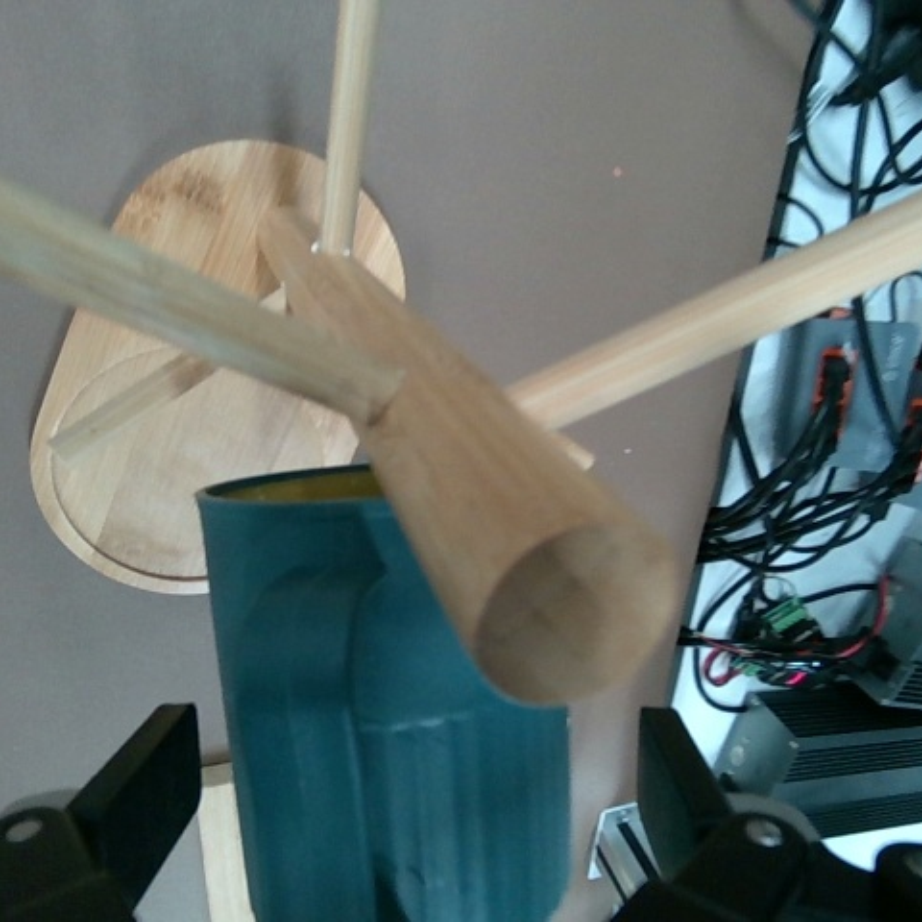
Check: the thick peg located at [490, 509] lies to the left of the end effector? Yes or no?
No.
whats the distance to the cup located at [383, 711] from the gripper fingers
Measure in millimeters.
58 mm.
